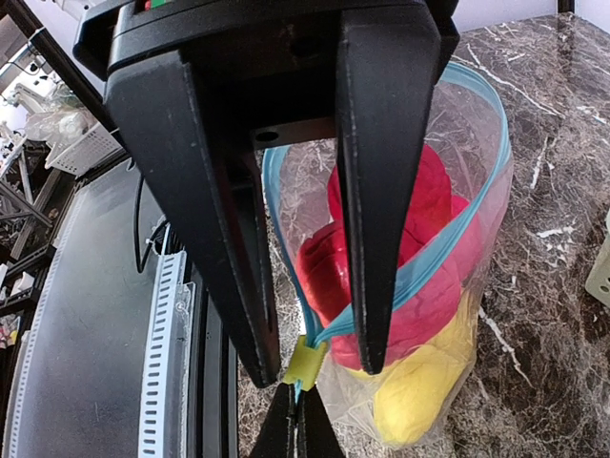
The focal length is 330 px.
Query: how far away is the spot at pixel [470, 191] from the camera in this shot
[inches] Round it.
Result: 11
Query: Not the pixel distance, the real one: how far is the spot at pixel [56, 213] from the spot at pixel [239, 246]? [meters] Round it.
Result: 3.80
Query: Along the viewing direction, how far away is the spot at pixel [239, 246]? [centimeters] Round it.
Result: 7
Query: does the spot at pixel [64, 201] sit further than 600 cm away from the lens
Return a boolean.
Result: False
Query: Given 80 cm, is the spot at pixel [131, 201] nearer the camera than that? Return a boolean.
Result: True
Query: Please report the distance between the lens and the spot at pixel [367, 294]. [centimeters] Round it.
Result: 7
